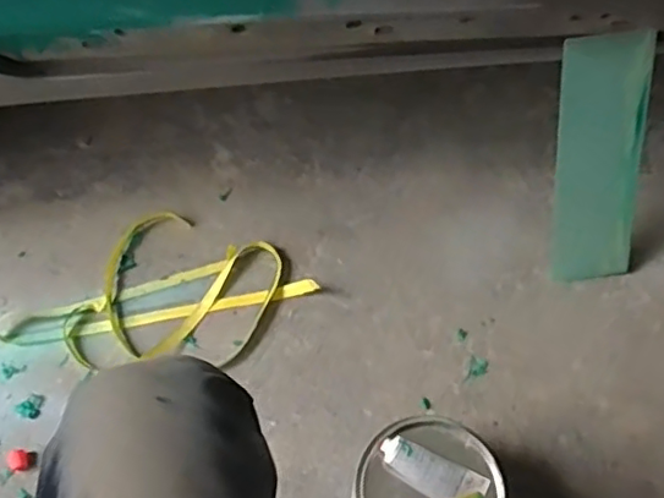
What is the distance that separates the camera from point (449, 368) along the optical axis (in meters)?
0.856

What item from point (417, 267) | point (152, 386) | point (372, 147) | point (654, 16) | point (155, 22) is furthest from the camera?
point (372, 147)

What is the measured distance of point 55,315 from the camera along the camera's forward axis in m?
0.883

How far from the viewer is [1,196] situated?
0.971 meters

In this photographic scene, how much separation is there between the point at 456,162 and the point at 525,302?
0.231m

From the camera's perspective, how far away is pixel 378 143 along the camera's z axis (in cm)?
103.0

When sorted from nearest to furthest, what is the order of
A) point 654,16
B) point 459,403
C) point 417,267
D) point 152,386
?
point 152,386
point 654,16
point 459,403
point 417,267

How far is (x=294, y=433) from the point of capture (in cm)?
81.9

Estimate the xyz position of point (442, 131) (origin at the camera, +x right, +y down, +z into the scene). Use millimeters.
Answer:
(162, -174, 1046)

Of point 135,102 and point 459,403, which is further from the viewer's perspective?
point 135,102

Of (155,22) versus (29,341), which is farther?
(29,341)

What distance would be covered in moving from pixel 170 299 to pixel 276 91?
0.373m

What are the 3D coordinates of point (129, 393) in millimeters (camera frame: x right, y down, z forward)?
(-112, 79, 386)

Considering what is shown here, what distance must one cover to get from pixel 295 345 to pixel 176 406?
19.63 inches

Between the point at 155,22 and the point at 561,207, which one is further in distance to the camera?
the point at 561,207

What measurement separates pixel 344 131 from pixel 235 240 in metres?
0.239

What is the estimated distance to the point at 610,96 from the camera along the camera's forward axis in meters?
0.795

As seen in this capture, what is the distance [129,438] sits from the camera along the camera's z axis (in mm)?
372

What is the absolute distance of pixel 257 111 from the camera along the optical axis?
1.056 meters

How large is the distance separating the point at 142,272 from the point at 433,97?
1.656ft

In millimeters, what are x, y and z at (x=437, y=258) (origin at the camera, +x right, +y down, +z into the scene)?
(136, 13, 924)

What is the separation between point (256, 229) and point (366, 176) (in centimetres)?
17.6

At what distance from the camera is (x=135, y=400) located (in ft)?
1.256
